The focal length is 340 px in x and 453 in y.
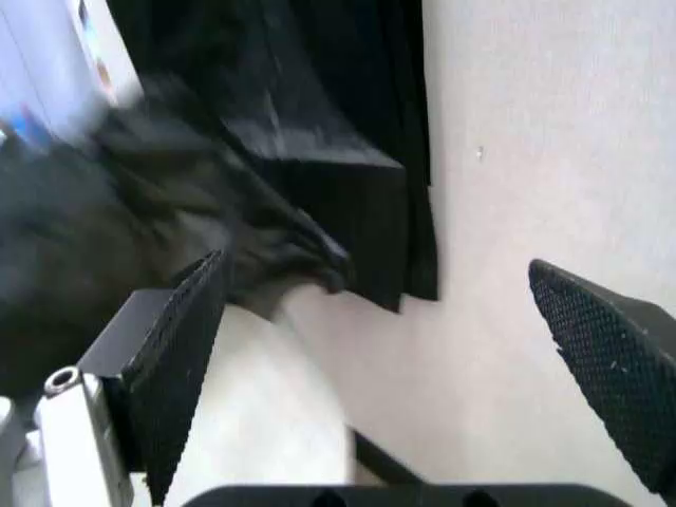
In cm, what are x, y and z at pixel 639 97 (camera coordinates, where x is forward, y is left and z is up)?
(21.0, -19.2, 7.5)

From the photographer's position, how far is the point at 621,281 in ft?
0.825

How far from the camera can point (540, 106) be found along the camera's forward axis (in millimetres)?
245

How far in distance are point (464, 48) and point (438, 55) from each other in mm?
21

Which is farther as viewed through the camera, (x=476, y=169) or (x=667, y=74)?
(x=476, y=169)

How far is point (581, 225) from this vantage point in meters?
0.255

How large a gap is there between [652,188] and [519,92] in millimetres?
97

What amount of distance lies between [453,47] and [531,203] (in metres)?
0.113

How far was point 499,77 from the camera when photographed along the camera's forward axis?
0.840ft

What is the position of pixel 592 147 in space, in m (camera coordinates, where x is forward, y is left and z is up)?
(0.234, -0.180, 0.058)

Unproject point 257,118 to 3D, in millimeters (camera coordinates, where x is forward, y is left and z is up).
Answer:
(370, 83, 114)

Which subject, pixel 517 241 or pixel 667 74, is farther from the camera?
pixel 517 241

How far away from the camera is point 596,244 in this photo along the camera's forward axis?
0.831ft

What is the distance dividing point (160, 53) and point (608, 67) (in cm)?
41.5

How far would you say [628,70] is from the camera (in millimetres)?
208

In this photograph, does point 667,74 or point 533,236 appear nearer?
point 667,74

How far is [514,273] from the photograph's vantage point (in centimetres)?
30.3

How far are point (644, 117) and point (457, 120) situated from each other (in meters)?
0.121

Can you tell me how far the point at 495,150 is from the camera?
27.6 centimetres

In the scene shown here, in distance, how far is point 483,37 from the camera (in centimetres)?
25.3
